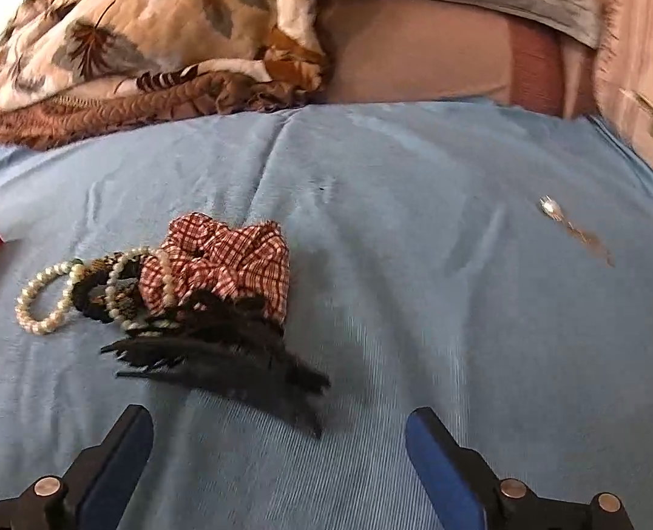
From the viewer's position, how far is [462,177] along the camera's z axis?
29.5cm

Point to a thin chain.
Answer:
[550,207]

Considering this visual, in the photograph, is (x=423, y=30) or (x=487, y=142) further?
(x=423, y=30)

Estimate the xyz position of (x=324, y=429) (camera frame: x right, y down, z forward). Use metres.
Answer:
(0.000, 0.072, 0.154)

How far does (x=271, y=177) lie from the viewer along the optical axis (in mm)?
305

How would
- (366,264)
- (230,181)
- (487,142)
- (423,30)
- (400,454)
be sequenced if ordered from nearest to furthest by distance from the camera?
1. (400,454)
2. (366,264)
3. (230,181)
4. (487,142)
5. (423,30)

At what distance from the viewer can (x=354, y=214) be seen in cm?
26.3

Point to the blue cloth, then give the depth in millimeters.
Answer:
(407,254), 231 millimeters

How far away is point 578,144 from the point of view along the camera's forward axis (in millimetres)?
359

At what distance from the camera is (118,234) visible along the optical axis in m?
0.267

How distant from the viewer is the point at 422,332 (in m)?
0.190

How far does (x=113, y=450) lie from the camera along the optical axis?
0.249 feet

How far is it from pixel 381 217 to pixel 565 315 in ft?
0.460

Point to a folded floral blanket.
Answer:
(164,11)

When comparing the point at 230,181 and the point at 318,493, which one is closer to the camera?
the point at 318,493

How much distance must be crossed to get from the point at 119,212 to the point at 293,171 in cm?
15.6

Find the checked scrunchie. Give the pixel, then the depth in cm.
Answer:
(225, 266), 19.7 cm

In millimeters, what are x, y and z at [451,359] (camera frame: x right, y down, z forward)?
(64, 45, 176)

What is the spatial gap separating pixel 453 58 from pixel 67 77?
0.512 m

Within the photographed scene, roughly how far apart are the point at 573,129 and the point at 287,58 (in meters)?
0.379

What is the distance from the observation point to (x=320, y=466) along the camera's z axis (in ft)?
0.464
